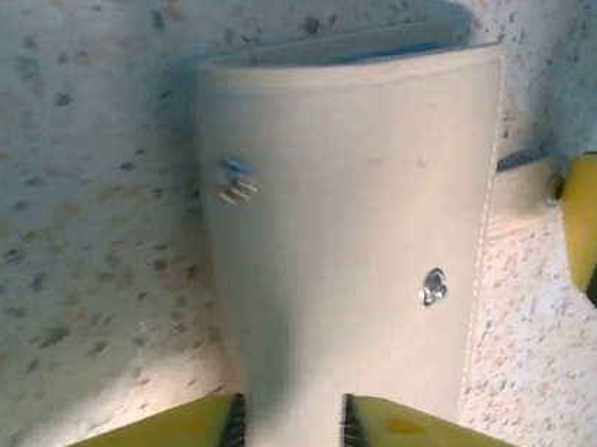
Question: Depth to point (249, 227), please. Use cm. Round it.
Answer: approx. 9 centimetres

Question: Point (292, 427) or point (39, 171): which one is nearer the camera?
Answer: point (39, 171)

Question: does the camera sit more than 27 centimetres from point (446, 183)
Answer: no

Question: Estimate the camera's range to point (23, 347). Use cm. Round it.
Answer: approx. 9 centimetres

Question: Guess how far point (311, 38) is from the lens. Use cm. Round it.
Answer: approx. 11 centimetres

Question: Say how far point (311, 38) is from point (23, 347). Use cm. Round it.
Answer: approx. 7 centimetres

